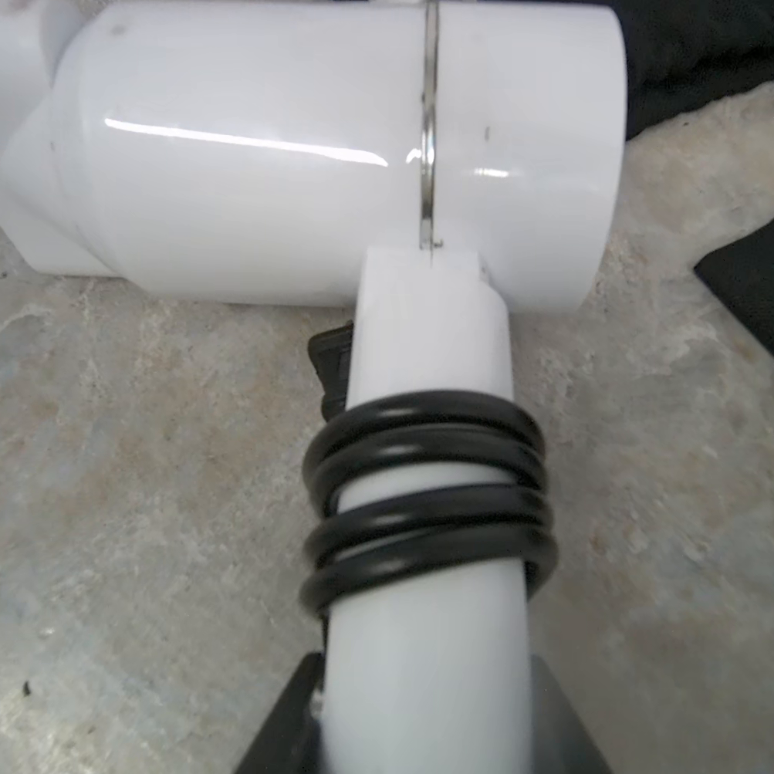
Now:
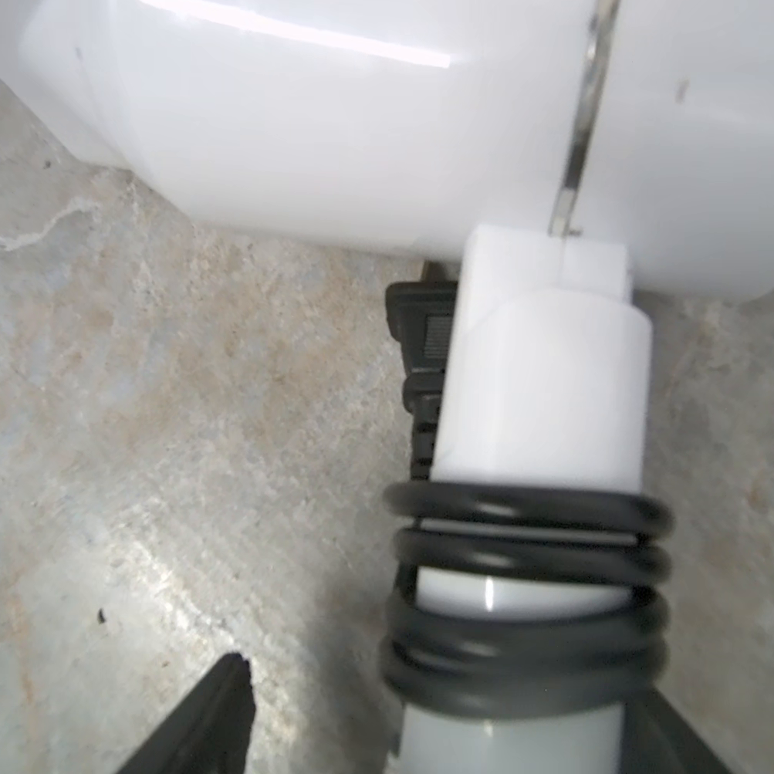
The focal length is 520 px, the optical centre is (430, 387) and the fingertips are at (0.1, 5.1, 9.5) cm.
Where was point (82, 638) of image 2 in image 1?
[5, 712]
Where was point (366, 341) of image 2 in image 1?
[290, 426]
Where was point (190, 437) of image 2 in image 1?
[127, 513]
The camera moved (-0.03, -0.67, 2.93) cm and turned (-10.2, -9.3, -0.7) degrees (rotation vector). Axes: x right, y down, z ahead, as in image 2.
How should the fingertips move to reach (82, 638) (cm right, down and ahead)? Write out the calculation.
Same point in image 1: (5, 712)
Lens distortion: small
Corrected for the turn = (5, 712) rotated by (10.2, 9.3, 0.7) degrees = (154, 566)
Shift in x = 154 - 82 = 72 px
Pixels from centre = 154 - 430 = -276 px
Depth = (focal length × move right - pixels from centre × move ahead) / shift = (520 × (-0.03) - (-276) × 2.93) / 72 = (-15.6 - (-808.68)) / 72 = 793.08 / 72 = 11.0 cm
Right of the camera ≈ -7.3 cm
Down from the camera ≈ 5.0 cm
Offset = (right, down, depth) - fingertips = (-7.3, 5.0, 11.0) - (0.1, 5.1, 9.5) = (-7.4, -0.1, 1.5) cm
Would the fingertips close on that exact spot? no
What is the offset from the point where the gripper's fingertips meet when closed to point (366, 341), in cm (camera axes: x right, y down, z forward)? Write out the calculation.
Same point in image 1: (290, 426)
Lens distortion: small, but non-square pixels can throw off triangulation
Depth by eye ≈ 12.4 cm
Right of the camera = (x - centre x) × depth / focal length = (366 - 430) × 12.4 / 520 = -1.5 cm
Down from the camera = (y - centre y) × depth / focal length = (341 - 387) × 12.4 / 520 = -1.1 cm
Offset = (right, down, depth) - fingertips = (-1.5, -1.1, 12.4) - (0.1, 5.1, 9.5) = (-1.6, -6.2, 2.9) cm
Would the fingertips close on that exact spot? no
